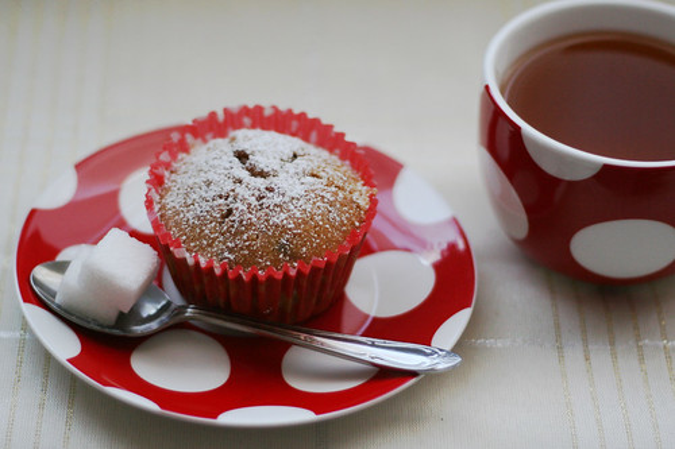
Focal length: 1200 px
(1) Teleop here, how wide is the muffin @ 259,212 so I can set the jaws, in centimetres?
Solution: 7.1 centimetres
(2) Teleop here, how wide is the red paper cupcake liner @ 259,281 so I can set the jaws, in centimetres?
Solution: 7.1 centimetres
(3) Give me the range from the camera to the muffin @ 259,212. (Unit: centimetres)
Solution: 38.4 centimetres
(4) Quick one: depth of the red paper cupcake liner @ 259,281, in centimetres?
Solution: 37.4 centimetres
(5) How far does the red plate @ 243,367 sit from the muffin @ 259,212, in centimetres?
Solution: 4.9 centimetres
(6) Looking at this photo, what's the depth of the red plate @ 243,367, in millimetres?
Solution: 377 millimetres
